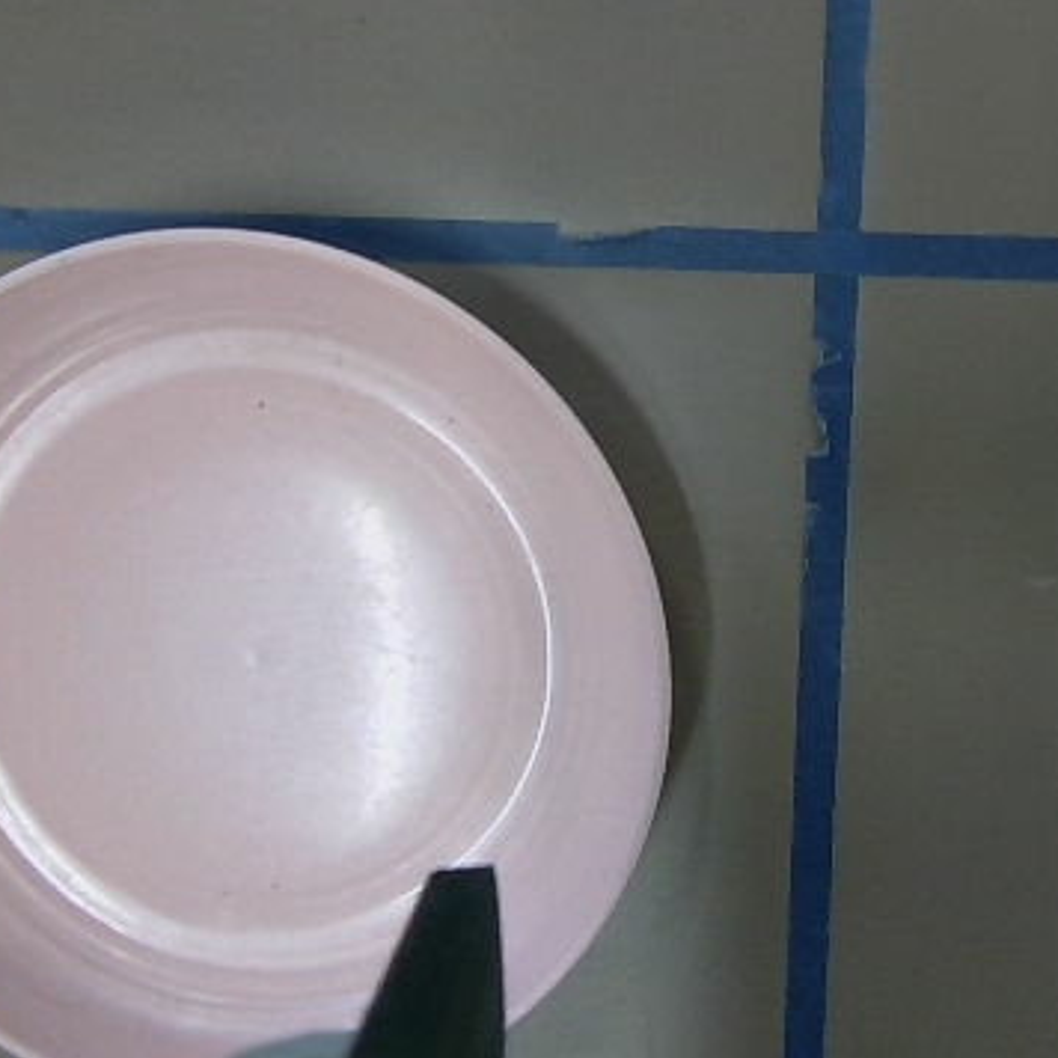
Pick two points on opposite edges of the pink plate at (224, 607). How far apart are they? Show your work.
Actual size ≈ 19.2 cm
Edge pixels: (106, 243), (321, 1025)
Size in pixels = sqrt((321 - 106)^2 + (1025 - 243)^2) = 811 px
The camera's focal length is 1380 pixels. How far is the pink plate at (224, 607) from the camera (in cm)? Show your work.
Distance = focal length * actual size / size in pixels = 1380 * 19.2 / 811 = 32.7 cm
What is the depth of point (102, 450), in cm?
32.6
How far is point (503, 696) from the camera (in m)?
0.329
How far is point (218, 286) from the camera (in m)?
0.311
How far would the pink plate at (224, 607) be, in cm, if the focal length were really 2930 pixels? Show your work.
Distance = focal length * actual size / size in pixels = 2930 * 19.2 / 811 = 69.4 cm
